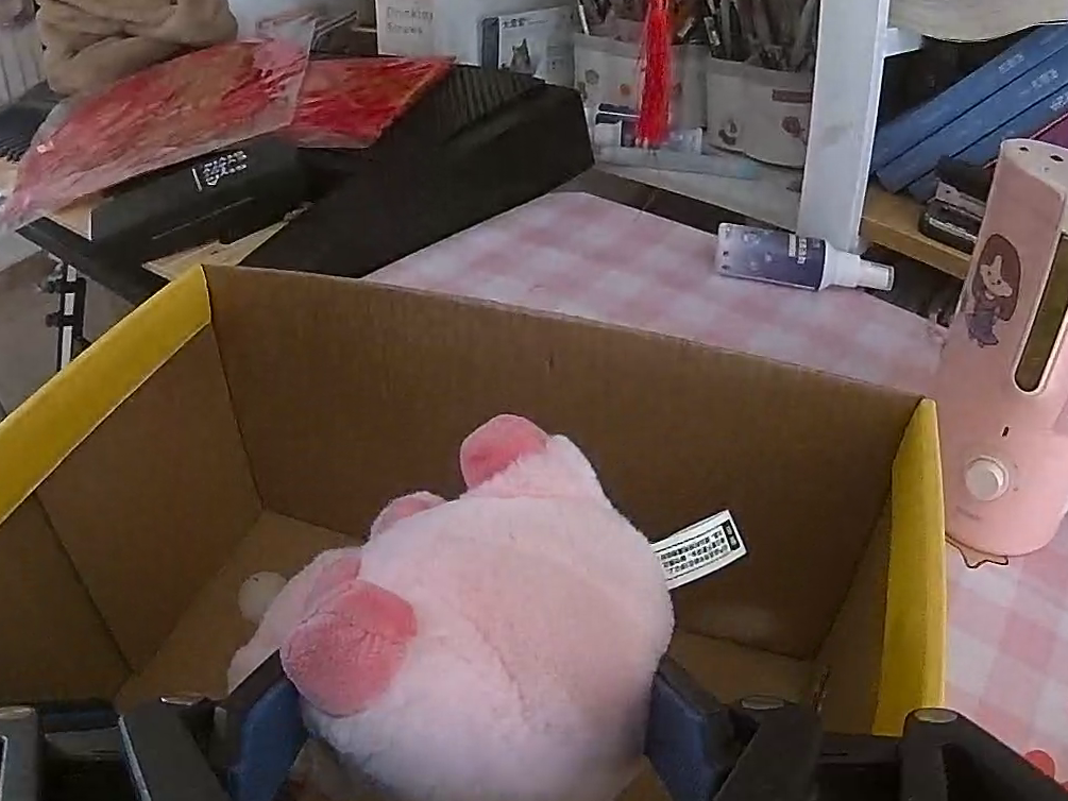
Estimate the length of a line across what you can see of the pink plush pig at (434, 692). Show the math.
Real size: about 7.0 cm
Edge pixels: (302, 782), (652, 546)
Size in pixels = sqrt((652 - 302)^2 + (782 - 546)^2) = 422 px
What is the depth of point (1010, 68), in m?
0.378
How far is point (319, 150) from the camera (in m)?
0.542
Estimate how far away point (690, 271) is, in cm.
47.9
